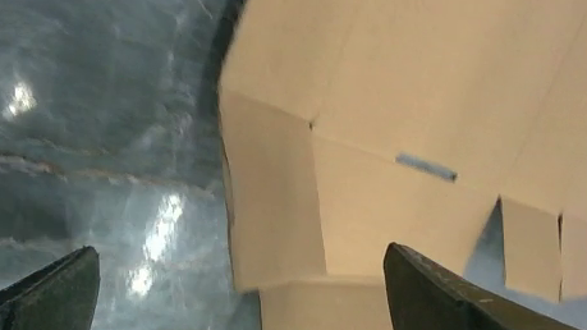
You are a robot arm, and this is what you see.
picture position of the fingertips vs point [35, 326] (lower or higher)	higher
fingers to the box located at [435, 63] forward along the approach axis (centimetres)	10.9
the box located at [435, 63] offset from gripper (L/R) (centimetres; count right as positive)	+8.7
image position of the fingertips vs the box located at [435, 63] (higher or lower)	lower
